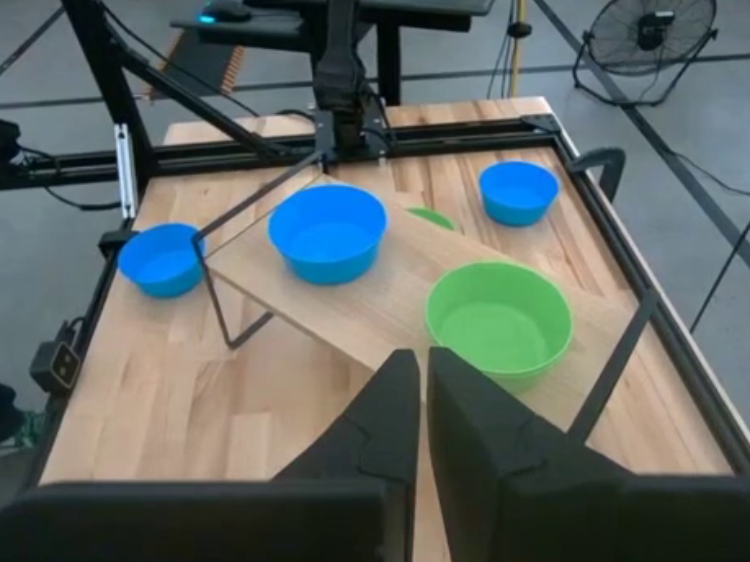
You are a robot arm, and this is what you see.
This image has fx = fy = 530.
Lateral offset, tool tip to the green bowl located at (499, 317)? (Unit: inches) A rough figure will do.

4 inches right, roughly.

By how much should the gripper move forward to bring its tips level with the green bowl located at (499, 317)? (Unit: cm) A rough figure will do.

34 centimetres from the fingertips.

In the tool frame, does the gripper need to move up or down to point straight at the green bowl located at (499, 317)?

You'd move down.

